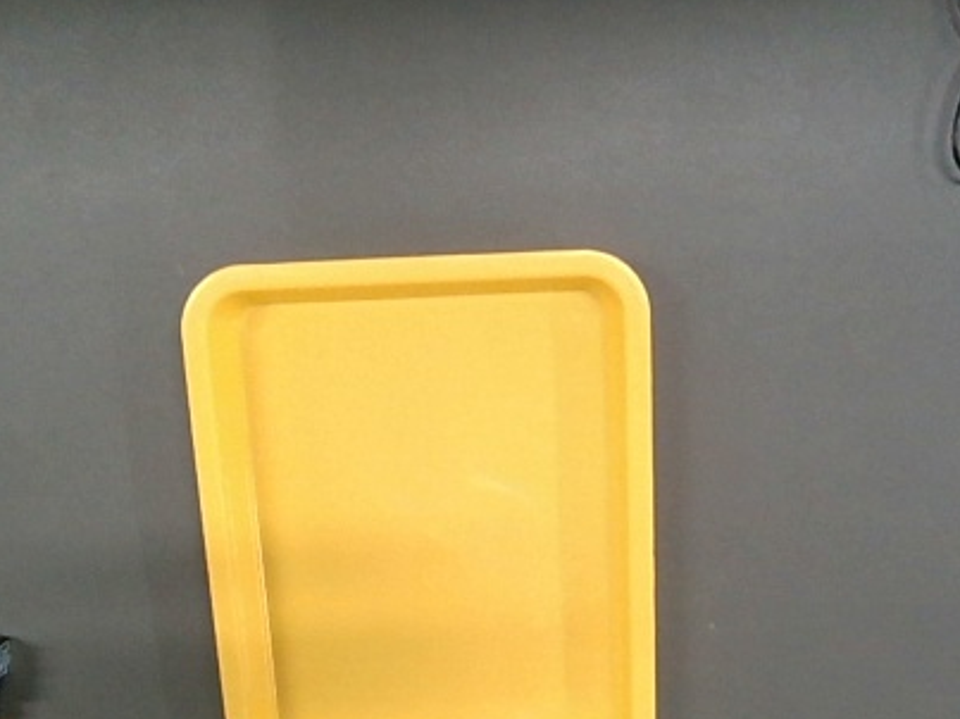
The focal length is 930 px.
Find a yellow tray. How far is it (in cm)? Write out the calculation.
Location: (420, 427)
Edge pixels: (204, 534), (652, 520)
Span in pixels = sqrt((652 - 204)**2 + (534 - 520)**2) = 448 px
Real span ~ 26.5 cm
Depth = focal length * real span / span in pixels = 930 * 26.5 / 448 = 55.0 cm
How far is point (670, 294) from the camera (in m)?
0.54
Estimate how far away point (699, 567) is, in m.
0.57
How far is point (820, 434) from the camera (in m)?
0.56
